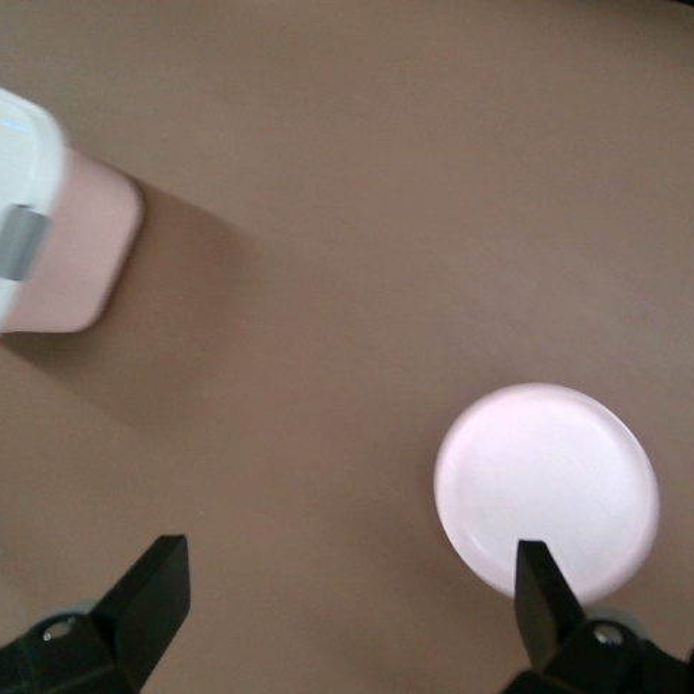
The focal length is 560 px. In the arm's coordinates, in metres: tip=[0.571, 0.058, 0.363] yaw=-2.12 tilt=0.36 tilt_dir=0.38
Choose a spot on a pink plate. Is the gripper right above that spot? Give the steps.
Pink plate: pixel (548, 490)
Going straight down, the gripper lands at: (494, 450)
Gap right in the picture ≈ 0.046 m
Gap up in the picture ≈ -0.035 m
Picture right, in the arm's axes = (cos(yaw), sin(yaw)) = (cos(-2.12), sin(-2.12)) = (-0.522, -0.853)
Picture up, in the arm's axes = (-sin(yaw), cos(yaw)) = (0.853, -0.522)
Move = gap right × picture right + gap up × picture up = 0.046 × (-0.522, -0.853) + (-0.035) × (0.853, -0.522) = (-0.054, -0.021) m
New position = tip + move = (0.571, 0.058) + (-0.054, -0.021) = (0.517, 0.037) m
Distance to move = √((-0.054)² + (-0.021)²) = 0.058 m
Lined up (within 0.02 m)? 0.058 ≥ 0.02, so no
